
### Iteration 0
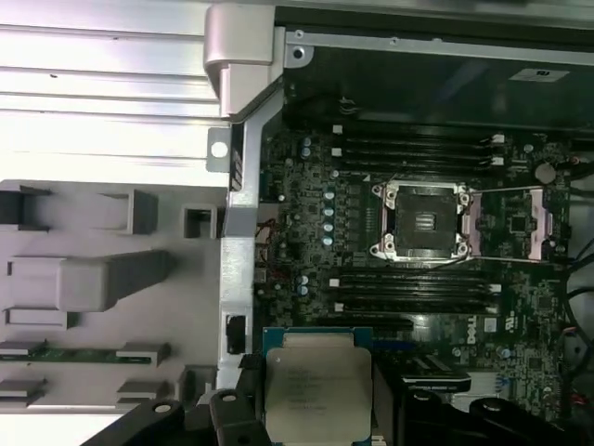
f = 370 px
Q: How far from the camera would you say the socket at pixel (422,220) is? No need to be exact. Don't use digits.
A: Thirteen inches.

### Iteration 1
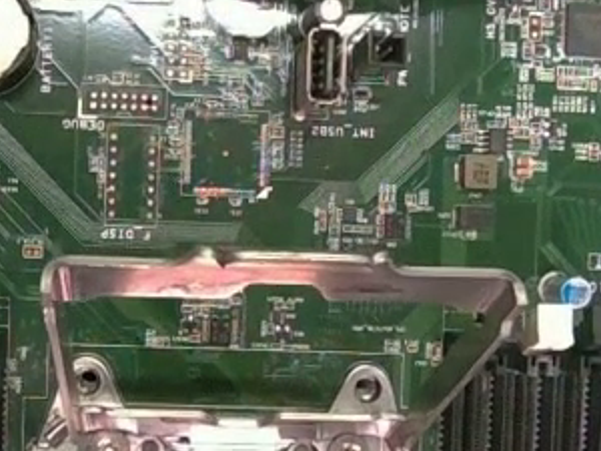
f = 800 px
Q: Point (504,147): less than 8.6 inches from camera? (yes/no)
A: Yes.
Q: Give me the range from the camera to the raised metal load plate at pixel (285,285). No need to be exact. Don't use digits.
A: Six inches.
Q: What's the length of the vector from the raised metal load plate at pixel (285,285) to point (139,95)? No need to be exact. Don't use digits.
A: Two inches.
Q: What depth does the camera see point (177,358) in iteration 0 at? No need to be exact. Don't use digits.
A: Thirteen inches.

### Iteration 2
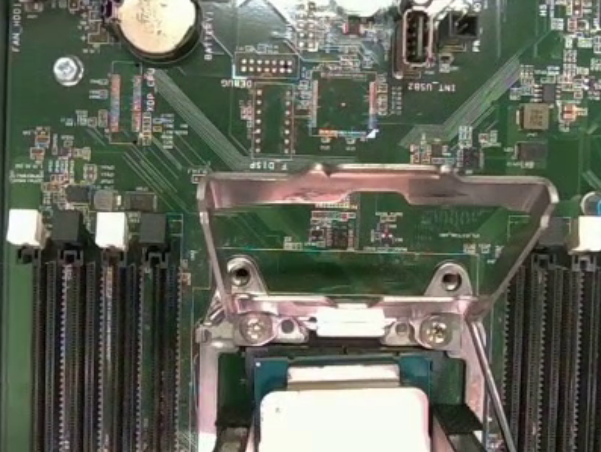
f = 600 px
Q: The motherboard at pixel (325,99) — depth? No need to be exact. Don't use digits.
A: Six inches.
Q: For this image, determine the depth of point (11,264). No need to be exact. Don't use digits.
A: Six inches.
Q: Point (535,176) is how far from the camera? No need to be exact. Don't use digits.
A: Six inches.

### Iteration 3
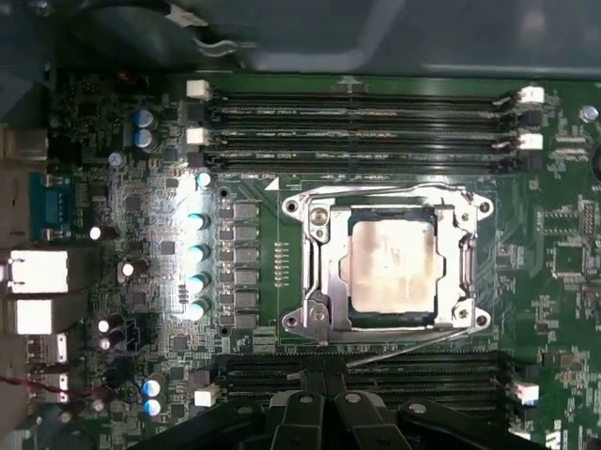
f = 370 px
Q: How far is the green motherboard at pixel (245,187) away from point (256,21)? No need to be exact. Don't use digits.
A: Three inches.
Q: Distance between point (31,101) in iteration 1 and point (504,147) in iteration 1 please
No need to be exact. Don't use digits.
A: Four inches.
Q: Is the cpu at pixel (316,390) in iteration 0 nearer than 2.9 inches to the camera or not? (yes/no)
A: No.

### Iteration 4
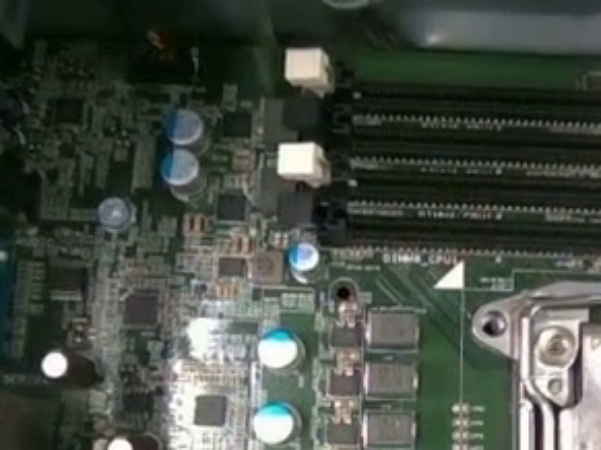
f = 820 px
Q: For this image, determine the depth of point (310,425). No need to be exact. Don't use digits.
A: Seven inches.
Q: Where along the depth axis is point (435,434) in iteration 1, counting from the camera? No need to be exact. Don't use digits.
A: Six inches.
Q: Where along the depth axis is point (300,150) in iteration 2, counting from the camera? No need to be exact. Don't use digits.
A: Six inches.
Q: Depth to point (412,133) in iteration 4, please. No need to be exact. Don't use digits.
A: Seven inches.
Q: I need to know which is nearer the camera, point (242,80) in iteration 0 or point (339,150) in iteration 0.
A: Point (242,80) in iteration 0.
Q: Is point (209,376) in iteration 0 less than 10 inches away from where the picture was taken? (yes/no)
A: No.
